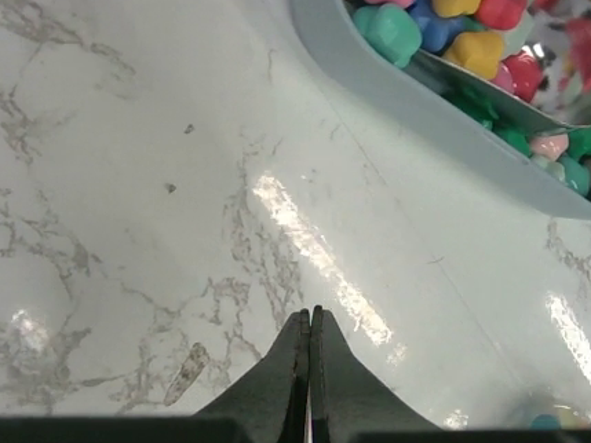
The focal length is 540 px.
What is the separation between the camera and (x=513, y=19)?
0.202 m

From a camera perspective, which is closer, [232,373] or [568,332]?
[232,373]

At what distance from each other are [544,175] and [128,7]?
0.165 meters

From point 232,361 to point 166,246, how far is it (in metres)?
0.053

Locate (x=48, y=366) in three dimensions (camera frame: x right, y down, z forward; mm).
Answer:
(-87, 52, 191)

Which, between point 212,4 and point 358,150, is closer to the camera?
point 212,4

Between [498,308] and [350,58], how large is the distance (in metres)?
0.143

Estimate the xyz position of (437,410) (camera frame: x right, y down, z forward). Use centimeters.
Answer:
(6.8, 9.0, 24.9)

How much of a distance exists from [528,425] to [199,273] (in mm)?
189

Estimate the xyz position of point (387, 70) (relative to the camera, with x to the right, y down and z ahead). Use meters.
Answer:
(0.031, -0.050, 0.182)

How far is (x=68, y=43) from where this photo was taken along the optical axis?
0.617 feet

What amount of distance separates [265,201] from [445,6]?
0.097 m

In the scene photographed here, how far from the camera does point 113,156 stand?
0.195m

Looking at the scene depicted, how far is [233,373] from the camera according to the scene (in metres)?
0.214

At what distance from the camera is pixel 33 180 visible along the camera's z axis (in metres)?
0.187

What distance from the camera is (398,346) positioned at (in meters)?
0.240

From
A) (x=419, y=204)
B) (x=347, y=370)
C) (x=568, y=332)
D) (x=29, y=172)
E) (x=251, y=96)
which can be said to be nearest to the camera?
(x=347, y=370)

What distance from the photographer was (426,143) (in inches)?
9.35

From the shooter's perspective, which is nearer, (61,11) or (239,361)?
(61,11)

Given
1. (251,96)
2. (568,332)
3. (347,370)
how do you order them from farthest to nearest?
(568,332)
(251,96)
(347,370)

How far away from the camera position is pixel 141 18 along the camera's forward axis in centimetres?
19.5

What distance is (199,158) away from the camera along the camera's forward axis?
205 millimetres

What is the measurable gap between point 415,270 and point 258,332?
7.6 centimetres
